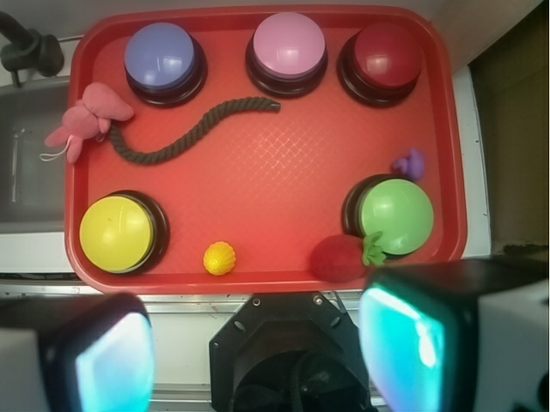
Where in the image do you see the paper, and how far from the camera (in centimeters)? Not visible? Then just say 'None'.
None
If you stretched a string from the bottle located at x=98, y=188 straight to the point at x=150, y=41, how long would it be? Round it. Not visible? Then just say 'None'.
None
